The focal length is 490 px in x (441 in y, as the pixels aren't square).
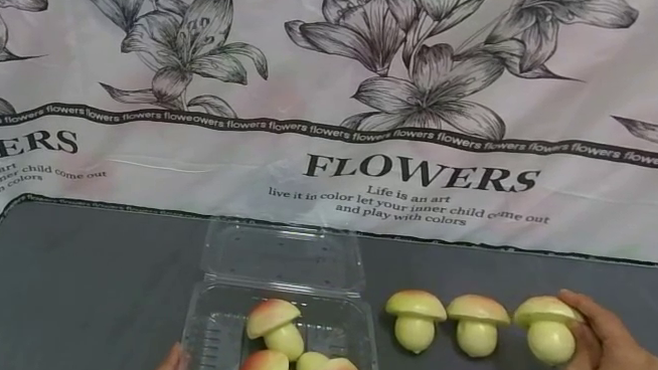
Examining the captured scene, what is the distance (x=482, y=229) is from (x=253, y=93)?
1.320 ft

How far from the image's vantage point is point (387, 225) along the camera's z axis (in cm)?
75.7

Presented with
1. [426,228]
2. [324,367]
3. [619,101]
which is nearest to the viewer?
[324,367]

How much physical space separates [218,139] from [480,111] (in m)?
0.324

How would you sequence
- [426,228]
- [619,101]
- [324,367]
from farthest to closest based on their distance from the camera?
[426,228] → [619,101] → [324,367]

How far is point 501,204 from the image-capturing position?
29.18 inches

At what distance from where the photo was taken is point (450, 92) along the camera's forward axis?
630 millimetres

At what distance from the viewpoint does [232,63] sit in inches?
22.40

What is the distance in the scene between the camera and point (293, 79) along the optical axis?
589 millimetres

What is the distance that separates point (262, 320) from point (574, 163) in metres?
0.448

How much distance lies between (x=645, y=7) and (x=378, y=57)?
0.251m

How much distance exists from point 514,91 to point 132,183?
51.4 cm

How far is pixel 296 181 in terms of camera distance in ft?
2.306

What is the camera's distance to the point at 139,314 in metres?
0.583

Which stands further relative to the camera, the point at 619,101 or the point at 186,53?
the point at 619,101

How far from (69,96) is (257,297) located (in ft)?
1.215

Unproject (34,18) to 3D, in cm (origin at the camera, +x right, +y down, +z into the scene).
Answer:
(-31.6, -20.3, 46.9)

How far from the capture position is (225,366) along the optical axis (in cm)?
56.9

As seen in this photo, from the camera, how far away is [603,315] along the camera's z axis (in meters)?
0.543

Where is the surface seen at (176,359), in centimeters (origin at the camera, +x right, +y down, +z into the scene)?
(-15.9, 20.5, 50.1)

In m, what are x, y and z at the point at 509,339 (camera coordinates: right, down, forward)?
(0.206, 0.203, 0.657)

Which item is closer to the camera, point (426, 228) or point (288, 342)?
point (288, 342)
